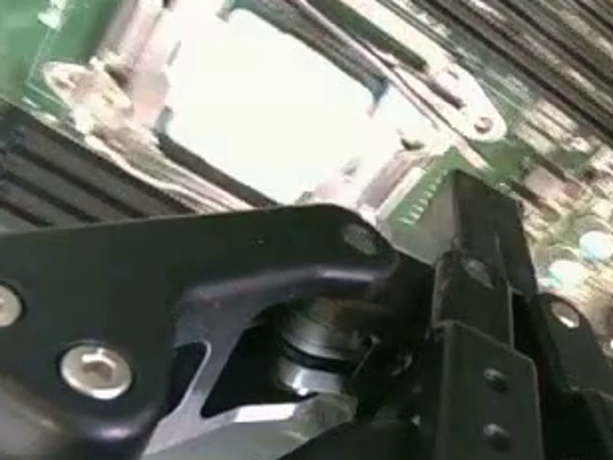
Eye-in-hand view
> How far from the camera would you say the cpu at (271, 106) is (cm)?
20.2 cm
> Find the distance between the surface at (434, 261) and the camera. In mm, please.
124 mm
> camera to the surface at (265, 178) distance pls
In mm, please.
216 mm
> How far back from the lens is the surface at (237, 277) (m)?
0.094 m
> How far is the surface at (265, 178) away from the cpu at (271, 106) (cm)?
2.2 cm
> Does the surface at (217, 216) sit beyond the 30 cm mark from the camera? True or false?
False
